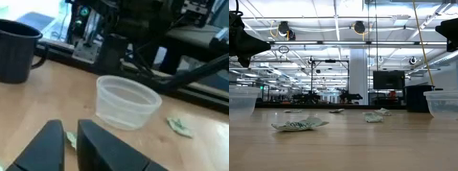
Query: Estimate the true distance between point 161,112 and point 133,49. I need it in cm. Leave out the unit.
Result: 19.6
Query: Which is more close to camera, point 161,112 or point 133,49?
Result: point 161,112
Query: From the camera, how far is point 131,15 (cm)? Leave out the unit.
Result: 72.8
